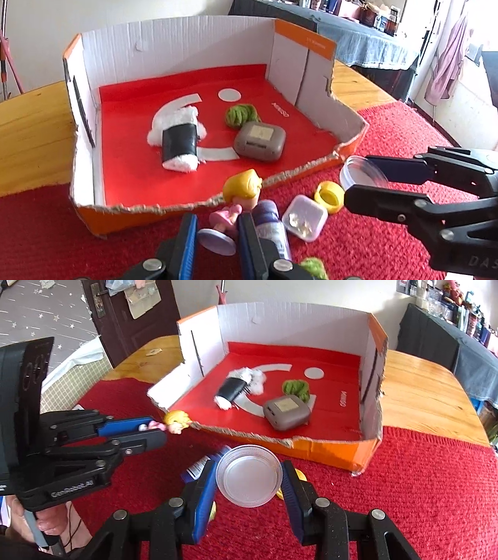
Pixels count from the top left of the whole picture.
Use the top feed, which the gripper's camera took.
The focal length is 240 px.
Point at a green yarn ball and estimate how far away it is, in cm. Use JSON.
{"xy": [240, 115], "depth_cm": 26.4}
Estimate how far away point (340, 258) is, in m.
0.169
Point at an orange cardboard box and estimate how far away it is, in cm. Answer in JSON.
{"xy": [178, 44], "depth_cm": 29.2}
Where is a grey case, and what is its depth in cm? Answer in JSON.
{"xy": [260, 142], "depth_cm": 22.8}
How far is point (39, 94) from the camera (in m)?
0.339
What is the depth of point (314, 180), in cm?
22.9
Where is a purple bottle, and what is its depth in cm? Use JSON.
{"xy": [271, 228], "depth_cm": 16.0}
